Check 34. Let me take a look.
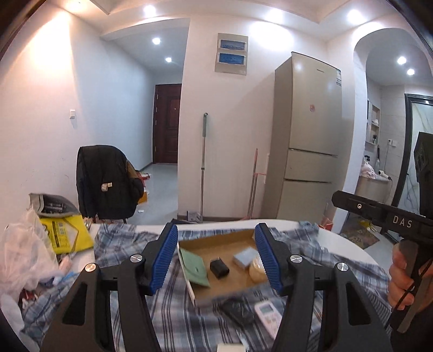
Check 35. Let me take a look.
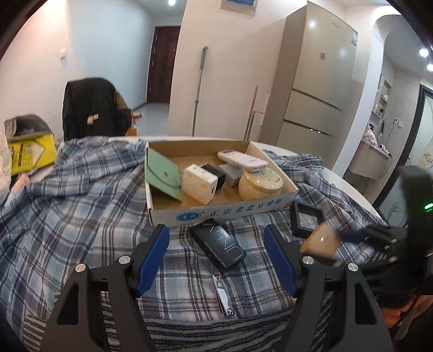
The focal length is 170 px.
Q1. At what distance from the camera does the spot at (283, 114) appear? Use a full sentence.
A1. The spot at (283, 114) lies at roughly 3.6 feet from the camera.

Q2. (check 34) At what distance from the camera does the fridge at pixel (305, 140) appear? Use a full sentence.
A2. The camera is separated from the fridge at pixel (305, 140) by 3.7 feet.

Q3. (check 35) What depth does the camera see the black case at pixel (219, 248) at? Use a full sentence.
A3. In camera coordinates, the black case at pixel (219, 248) has a depth of 0.6 feet.

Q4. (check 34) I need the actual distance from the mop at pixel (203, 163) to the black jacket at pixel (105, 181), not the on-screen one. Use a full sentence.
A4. Measured point to point, the mop at pixel (203, 163) and the black jacket at pixel (105, 181) are 3.1 feet apart.

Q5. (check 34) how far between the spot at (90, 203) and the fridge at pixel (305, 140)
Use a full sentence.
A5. The real-world distance between the spot at (90, 203) and the fridge at pixel (305, 140) is approximately 6.2 feet.

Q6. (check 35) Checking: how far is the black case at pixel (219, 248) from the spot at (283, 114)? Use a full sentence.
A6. The Euclidean distance from the black case at pixel (219, 248) to the spot at (283, 114) measures 3.9 feet.

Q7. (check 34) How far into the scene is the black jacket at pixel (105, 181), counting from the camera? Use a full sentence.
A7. The black jacket at pixel (105, 181) is at a depth of 3.9 feet.

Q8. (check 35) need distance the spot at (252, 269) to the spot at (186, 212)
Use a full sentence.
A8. The distance of the spot at (252, 269) from the spot at (186, 212) is about 0.3 feet.

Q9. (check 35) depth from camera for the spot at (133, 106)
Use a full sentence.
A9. From where the picture was taken, the spot at (133, 106) is about 10.0 feet away.

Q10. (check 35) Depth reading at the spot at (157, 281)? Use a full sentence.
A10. The distance from the camera to the spot at (157, 281) is 0.5 feet.

